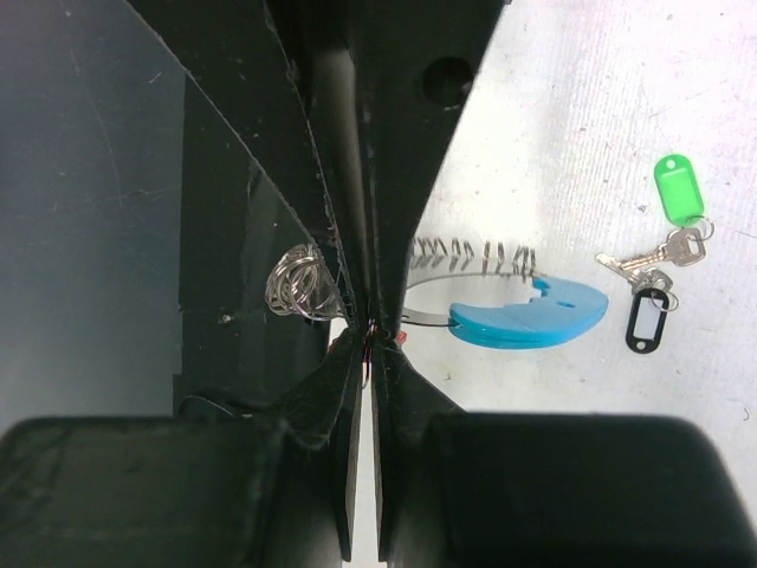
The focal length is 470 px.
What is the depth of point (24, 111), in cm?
47.2
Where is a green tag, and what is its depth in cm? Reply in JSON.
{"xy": [677, 184], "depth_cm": 31.1}
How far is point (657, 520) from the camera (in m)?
0.03
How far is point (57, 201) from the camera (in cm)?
47.7
